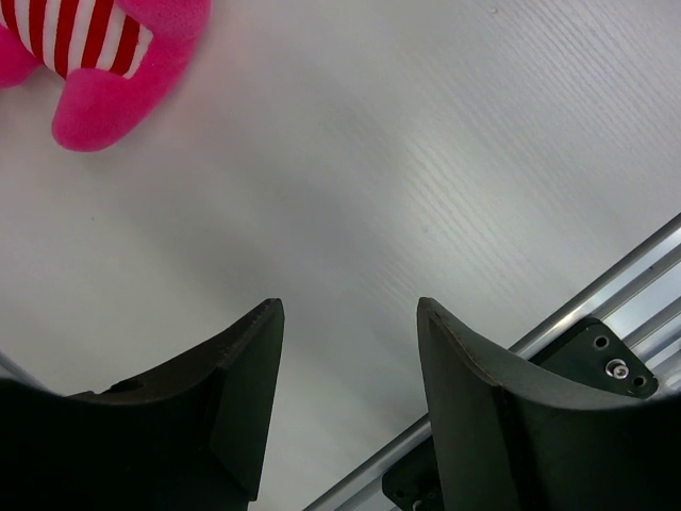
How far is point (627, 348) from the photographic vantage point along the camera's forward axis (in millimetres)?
273

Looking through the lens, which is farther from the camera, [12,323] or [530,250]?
[12,323]

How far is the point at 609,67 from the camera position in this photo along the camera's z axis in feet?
0.758

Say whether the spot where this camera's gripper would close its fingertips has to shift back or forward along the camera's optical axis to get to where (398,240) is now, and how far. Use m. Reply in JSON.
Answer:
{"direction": "forward", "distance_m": 0.116}

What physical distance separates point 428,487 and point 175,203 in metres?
0.273

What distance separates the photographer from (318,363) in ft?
0.961

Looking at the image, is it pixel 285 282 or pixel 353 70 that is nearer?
pixel 353 70

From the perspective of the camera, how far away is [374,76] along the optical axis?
0.240 metres

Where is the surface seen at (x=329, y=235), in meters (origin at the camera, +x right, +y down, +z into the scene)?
(-0.011, -0.013, 0.267)

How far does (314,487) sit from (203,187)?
242 millimetres

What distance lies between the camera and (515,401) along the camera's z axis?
60 millimetres

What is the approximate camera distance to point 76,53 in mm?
198

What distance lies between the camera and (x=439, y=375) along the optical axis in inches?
4.32

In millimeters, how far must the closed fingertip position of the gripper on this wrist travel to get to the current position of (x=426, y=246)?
129

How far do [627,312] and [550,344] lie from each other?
52 mm

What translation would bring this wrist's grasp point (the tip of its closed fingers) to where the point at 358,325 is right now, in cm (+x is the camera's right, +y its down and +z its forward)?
(0.7, 2.8, 13.4)

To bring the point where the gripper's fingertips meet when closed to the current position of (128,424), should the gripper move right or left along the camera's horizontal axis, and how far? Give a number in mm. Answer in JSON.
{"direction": "left", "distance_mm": 27}

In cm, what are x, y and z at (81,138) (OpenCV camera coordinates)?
(-13.0, -5.8, 20.3)

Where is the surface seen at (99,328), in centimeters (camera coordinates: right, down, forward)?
(-17.7, 5.2, 29.6)

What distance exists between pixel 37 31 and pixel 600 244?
0.327 m

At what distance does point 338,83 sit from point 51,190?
0.655 ft

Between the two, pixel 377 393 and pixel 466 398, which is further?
pixel 377 393

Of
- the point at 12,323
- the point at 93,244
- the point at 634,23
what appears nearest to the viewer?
the point at 634,23

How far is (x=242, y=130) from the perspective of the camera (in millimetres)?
252

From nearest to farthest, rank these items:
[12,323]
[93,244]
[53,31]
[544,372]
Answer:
[544,372]
[53,31]
[93,244]
[12,323]

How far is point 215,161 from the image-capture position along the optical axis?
0.258 m

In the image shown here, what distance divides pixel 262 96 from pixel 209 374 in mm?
204
